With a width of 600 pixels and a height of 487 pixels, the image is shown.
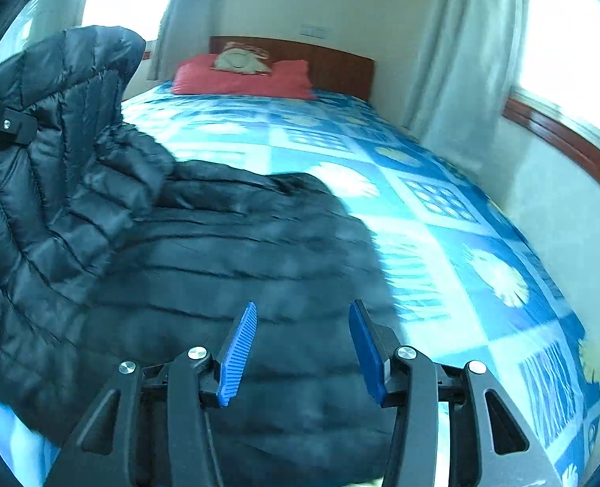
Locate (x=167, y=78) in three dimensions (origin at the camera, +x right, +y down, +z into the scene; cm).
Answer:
(-89.8, -112.3, 120.5)

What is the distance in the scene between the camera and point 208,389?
0.060m

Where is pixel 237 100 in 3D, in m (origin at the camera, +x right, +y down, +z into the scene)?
(-0.273, -0.622, 0.915)

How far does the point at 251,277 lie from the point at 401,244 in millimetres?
212

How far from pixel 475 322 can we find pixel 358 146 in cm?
54.6

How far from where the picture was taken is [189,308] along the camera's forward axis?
0.188m

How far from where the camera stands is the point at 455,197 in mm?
502

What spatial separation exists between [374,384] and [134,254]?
0.816 ft

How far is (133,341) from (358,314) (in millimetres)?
174

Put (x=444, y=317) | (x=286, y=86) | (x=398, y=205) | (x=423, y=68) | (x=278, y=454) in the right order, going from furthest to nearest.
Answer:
1. (x=286, y=86)
2. (x=423, y=68)
3. (x=398, y=205)
4. (x=444, y=317)
5. (x=278, y=454)

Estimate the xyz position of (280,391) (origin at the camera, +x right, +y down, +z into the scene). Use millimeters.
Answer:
(-14, 105, 151)

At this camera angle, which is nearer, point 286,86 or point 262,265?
point 262,265

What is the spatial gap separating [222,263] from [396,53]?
1.472 meters

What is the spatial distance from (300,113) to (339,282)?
0.815 meters

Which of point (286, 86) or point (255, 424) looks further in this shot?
point (286, 86)

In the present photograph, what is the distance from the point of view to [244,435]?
0.120m

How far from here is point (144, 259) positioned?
0.214 m

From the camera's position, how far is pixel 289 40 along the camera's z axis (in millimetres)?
1228

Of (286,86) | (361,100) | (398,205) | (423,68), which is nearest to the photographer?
(398,205)

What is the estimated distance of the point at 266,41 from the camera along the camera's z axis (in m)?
1.189

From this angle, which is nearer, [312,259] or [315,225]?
[312,259]

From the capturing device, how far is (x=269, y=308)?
0.668ft

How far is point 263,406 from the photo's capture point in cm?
13.9
